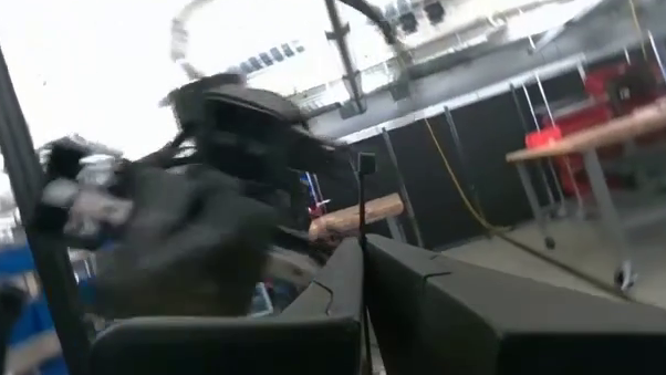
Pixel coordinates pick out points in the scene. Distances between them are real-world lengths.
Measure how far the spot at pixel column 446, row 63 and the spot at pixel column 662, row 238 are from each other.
2.82 metres.

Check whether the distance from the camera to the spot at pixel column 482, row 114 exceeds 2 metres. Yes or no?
Yes.

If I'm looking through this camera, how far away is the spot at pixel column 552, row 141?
3.16 metres.

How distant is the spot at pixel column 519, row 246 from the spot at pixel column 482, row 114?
1.63 metres.

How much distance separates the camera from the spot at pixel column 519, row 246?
3.66 metres.

